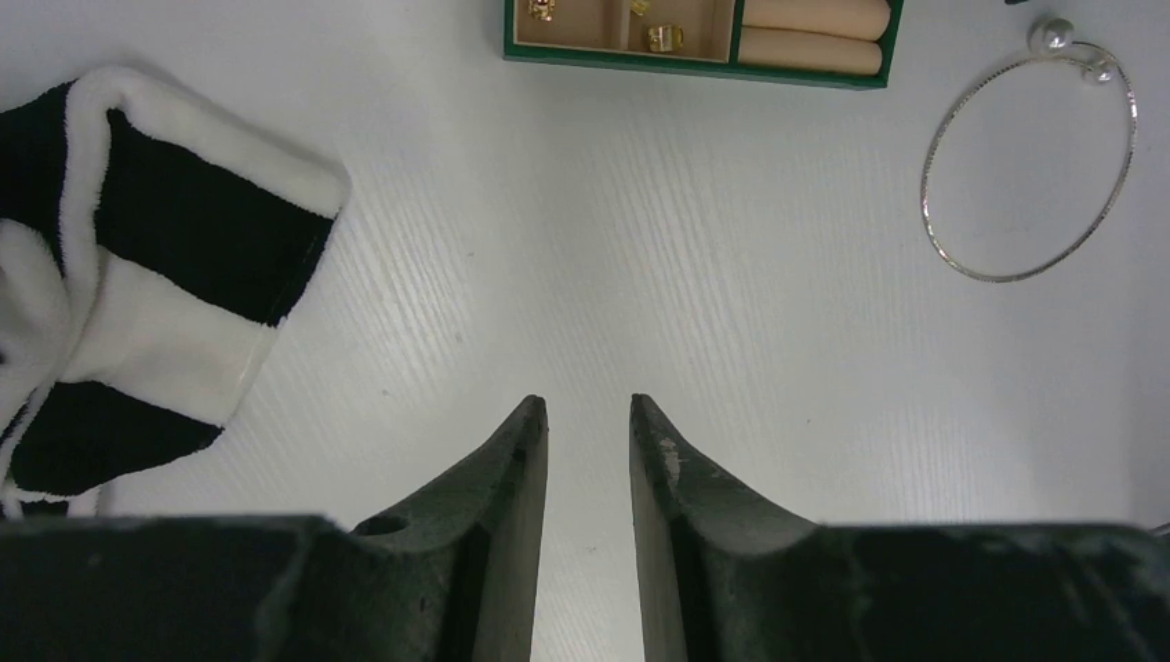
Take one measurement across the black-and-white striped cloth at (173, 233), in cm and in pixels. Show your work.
Actual size ≈ 15.3 cm
Edge pixels: (173, 87), (173, 459)
Size in the image = 459 - 87 = 372 px
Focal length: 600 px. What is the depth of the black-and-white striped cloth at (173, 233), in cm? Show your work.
Distance from the camera = focal length · actual size / size in the image = 600 · 15.3 / 372 = 24.7 cm
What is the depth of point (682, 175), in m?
0.264
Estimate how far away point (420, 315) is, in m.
0.266
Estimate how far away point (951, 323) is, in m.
0.309
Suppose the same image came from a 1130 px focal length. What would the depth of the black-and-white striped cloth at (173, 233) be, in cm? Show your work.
Distance from the camera = focal length · actual size / size in the image = 1130 · 15.3 / 372 = 46.5 cm
